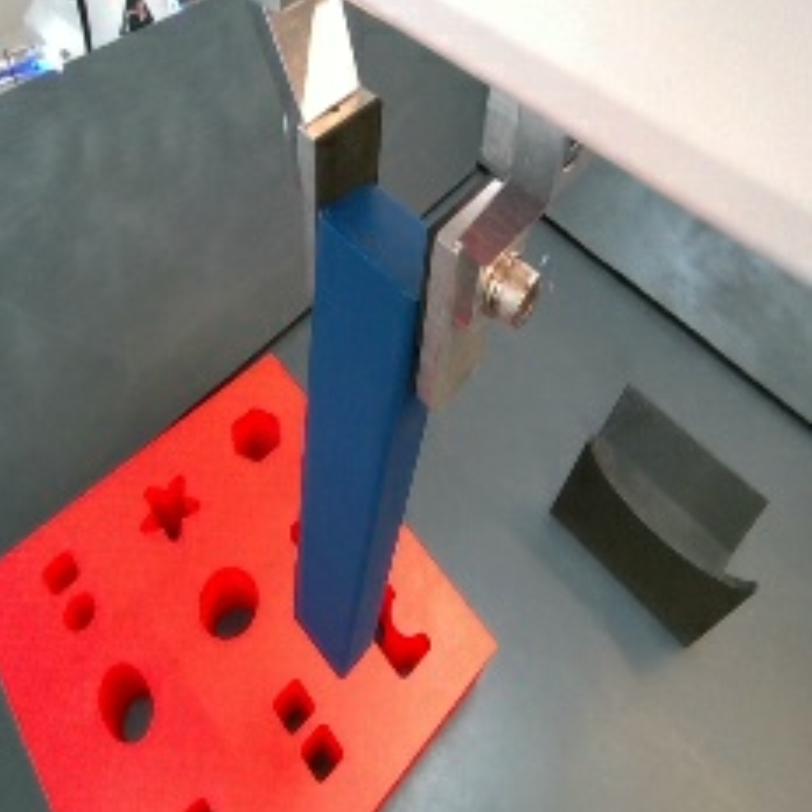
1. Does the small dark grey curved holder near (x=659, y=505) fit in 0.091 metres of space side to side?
No.
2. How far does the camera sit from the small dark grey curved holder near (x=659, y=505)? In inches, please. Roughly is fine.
17 inches.
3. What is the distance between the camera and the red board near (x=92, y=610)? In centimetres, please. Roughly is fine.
34 centimetres.
